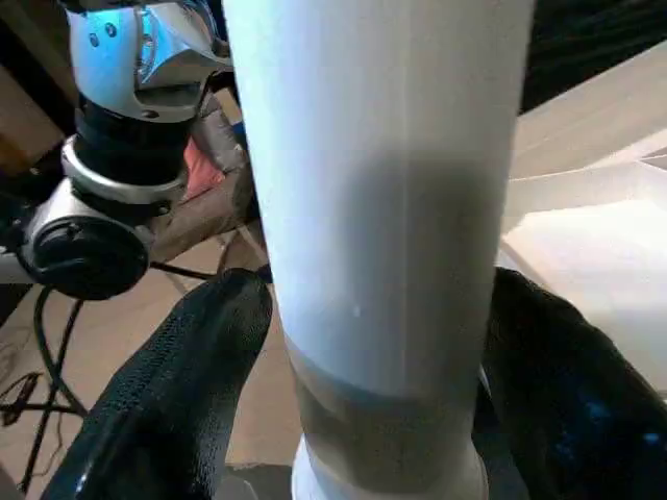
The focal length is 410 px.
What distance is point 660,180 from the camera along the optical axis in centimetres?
30.2

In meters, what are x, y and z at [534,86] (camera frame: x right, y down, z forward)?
(0.269, -0.225, 0.542)

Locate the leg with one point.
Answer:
[380, 208]

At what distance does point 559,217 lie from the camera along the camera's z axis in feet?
1.076

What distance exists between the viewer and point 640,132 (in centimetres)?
36.3

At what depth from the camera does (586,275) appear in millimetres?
276

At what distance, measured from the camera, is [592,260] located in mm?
283

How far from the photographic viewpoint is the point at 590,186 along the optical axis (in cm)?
32.5

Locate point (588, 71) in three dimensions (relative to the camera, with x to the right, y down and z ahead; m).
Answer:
(0.327, -0.236, 0.518)

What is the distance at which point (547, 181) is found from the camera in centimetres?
33.8

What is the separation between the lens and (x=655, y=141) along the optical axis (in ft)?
1.143

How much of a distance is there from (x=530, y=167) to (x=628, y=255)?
0.142 meters
